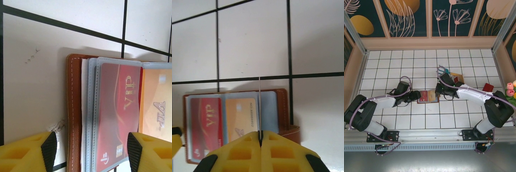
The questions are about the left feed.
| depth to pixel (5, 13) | 75 mm |
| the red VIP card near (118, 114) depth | 118 mm |
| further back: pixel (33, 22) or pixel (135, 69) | pixel (135, 69) |
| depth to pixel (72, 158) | 102 mm |
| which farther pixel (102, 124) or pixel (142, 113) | pixel (142, 113) |
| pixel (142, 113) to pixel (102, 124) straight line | 55 mm |
